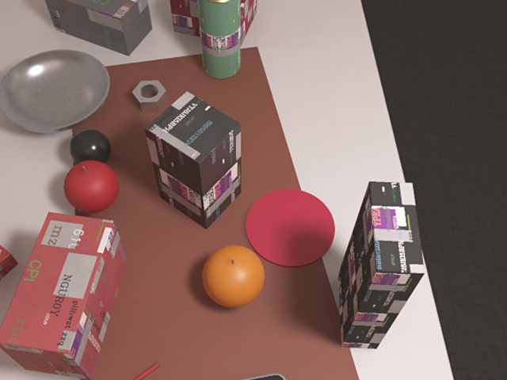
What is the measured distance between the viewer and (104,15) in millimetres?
747

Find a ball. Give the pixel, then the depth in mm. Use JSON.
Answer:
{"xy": [89, 146], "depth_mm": 642}

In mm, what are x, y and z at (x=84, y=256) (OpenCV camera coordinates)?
(-159, 63, 520)

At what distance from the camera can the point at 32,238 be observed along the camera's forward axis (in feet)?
2.06

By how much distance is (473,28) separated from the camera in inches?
82.14

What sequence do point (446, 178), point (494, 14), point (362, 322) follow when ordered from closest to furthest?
point (362, 322), point (446, 178), point (494, 14)

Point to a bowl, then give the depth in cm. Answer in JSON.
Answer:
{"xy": [54, 90], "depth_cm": 74.5}

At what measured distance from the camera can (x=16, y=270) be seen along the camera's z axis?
1.985 feet

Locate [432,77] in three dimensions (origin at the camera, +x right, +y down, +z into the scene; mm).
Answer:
(627, -396, 1938)

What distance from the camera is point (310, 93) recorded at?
759mm

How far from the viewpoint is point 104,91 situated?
2.376 feet

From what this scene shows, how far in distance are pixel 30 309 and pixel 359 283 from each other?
291 millimetres

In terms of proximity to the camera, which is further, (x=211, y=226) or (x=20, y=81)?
(x=20, y=81)

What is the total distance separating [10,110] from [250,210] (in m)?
0.34

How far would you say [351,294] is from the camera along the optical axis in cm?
51.6

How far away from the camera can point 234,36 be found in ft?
2.33

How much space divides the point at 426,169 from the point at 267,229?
3.966 feet

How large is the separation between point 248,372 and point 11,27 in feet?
2.03

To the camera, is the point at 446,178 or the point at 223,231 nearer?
the point at 223,231
